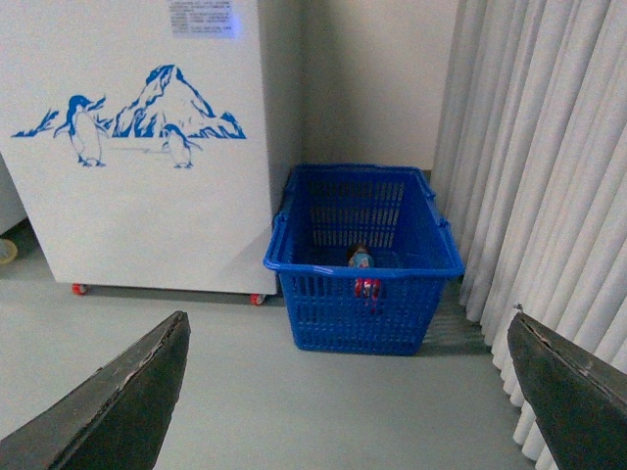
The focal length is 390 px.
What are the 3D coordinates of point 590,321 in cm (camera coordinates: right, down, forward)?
(35.5, 10.5, 49.6)

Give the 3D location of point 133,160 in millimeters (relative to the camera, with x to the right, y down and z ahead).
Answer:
(-330, -146, 711)

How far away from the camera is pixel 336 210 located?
3.435 ft

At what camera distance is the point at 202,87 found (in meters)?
0.64

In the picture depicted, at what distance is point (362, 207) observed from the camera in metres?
1.04

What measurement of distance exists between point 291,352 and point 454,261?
1.266 feet

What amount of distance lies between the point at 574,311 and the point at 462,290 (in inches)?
15.77

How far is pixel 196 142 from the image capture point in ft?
2.27

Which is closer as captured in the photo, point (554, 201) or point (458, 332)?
point (554, 201)

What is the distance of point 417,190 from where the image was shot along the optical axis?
0.90 metres

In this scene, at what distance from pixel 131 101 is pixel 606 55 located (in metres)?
0.68

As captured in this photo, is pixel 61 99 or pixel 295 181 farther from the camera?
pixel 295 181

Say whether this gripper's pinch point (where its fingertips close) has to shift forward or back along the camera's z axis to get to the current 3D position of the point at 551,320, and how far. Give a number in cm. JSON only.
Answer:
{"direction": "forward", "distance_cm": 47.6}

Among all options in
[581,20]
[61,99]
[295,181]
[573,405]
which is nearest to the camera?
[573,405]

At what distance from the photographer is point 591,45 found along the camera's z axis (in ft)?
1.55

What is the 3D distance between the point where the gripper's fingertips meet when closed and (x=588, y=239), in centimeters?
51.6

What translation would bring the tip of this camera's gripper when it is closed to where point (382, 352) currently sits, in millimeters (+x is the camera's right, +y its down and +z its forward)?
(136, 213, 716)

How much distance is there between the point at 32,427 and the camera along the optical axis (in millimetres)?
64

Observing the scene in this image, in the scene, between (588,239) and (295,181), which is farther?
(295,181)

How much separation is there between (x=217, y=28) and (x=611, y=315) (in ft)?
2.20

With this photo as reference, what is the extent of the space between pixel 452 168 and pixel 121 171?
755 millimetres

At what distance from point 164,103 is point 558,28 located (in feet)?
2.00

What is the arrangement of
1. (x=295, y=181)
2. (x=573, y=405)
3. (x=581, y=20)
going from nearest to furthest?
(x=573, y=405), (x=581, y=20), (x=295, y=181)

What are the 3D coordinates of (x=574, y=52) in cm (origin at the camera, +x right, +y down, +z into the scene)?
(33.5, -24.1, 49.6)

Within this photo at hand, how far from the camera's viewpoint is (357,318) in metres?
0.77

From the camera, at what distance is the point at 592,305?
495mm

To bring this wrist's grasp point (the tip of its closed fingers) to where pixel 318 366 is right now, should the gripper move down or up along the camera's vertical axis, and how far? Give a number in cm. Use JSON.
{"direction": "down", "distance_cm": 23.7}
